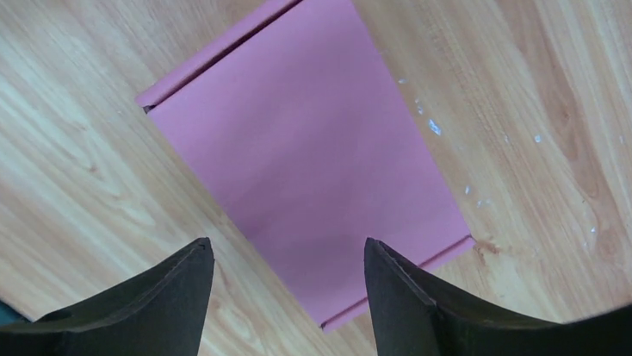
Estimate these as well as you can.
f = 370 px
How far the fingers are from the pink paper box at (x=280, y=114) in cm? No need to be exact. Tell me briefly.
The pink paper box at (x=280, y=114) is 5 cm away.
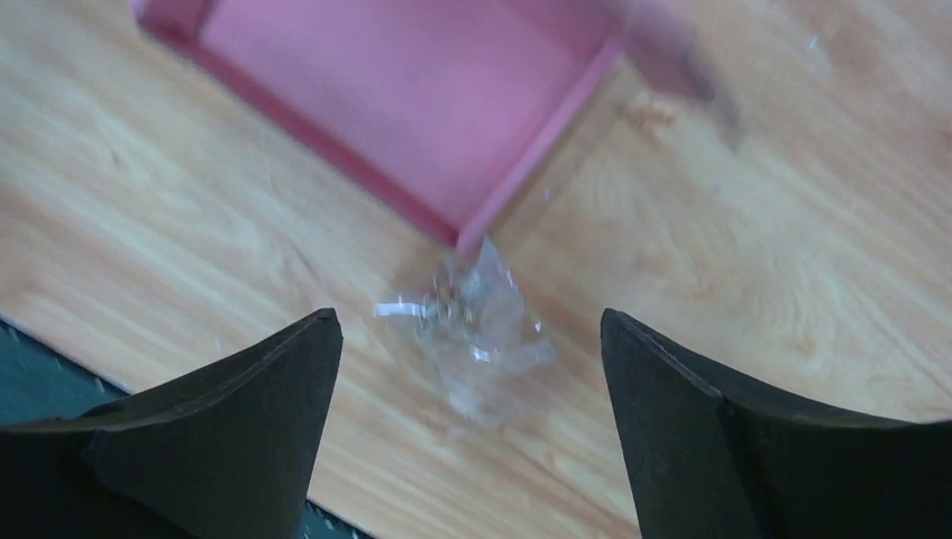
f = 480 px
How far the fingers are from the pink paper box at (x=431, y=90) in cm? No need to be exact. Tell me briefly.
The pink paper box at (x=431, y=90) is 8 cm away.
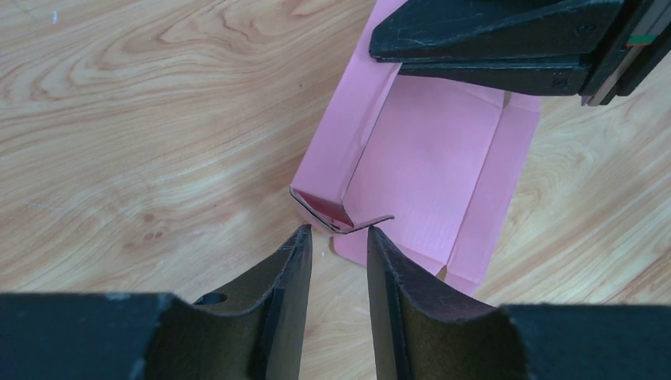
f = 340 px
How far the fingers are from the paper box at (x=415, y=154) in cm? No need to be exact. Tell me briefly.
The paper box at (x=415, y=154) is 11 cm away.
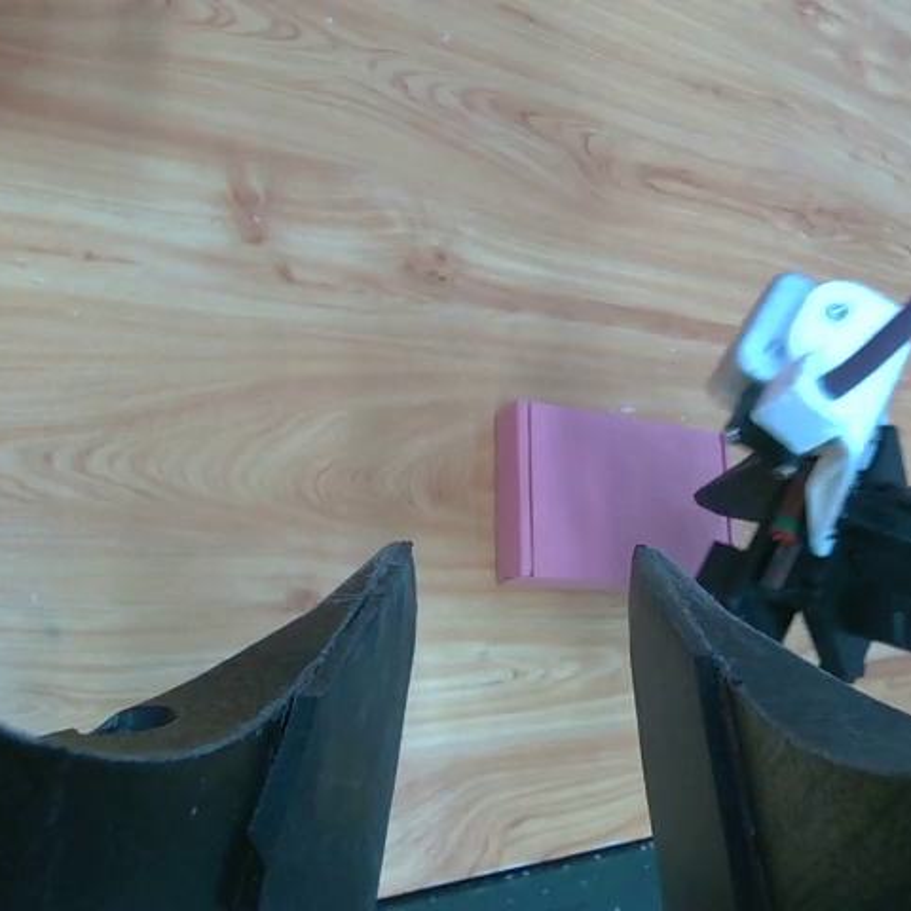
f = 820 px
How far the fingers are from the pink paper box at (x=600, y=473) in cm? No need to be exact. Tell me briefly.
The pink paper box at (x=600, y=473) is 24 cm away.
